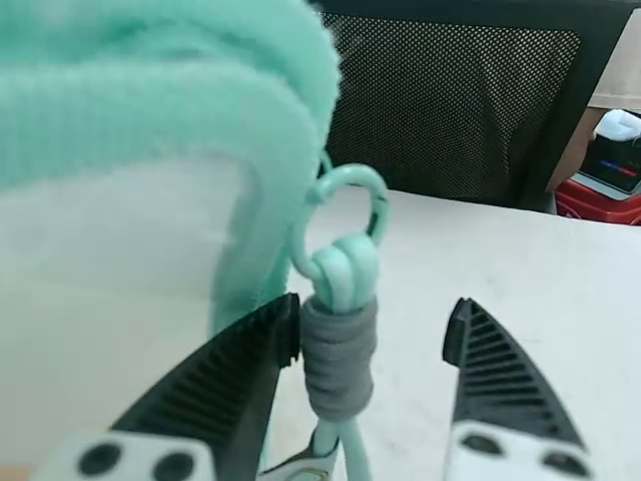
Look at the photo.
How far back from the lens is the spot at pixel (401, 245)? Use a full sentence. The camera sees the spot at pixel (401, 245) at a depth of 14.9 in.
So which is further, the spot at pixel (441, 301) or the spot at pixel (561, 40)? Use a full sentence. When the spot at pixel (441, 301) and the spot at pixel (561, 40) are compared by camera distance, the farther is the spot at pixel (561, 40).
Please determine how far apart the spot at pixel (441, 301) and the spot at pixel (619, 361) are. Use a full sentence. The real-world distance between the spot at pixel (441, 301) and the spot at pixel (619, 361) is approximately 4.6 in.
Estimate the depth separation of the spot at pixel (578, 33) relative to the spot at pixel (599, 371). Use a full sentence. Depth-wise, the spot at pixel (578, 33) exceeds the spot at pixel (599, 371) by 4.8 in.
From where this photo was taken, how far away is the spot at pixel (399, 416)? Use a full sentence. Seen from the camera, the spot at pixel (399, 416) lies at a depth of 9.8 in.
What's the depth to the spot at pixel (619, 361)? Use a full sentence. The distance between the camera and the spot at pixel (619, 361) comes out to 11.4 in.
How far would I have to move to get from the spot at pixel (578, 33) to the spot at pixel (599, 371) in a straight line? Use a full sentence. As the crow flies, the spot at pixel (578, 33) to the spot at pixel (599, 371) is 11.7 in.
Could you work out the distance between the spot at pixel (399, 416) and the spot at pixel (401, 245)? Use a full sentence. The straight-line distance between the spot at pixel (399, 416) and the spot at pixel (401, 245) is 6.4 in.
